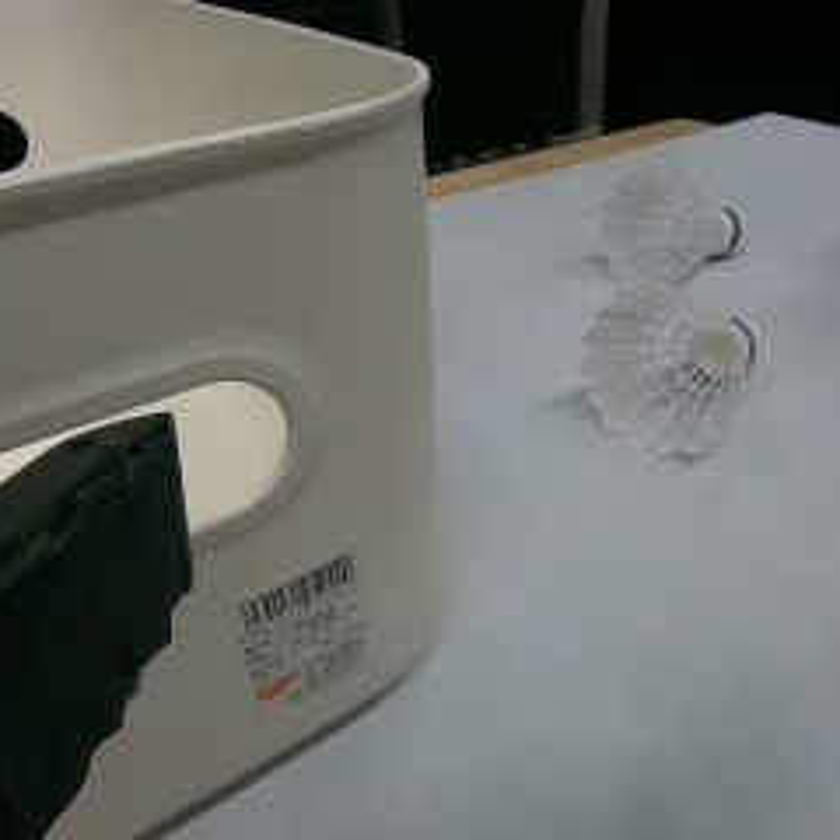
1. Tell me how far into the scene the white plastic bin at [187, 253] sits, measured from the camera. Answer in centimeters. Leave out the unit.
10.9
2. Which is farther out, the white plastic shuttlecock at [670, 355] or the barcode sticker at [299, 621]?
white plastic shuttlecock
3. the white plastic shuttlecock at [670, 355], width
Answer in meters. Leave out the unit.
0.060
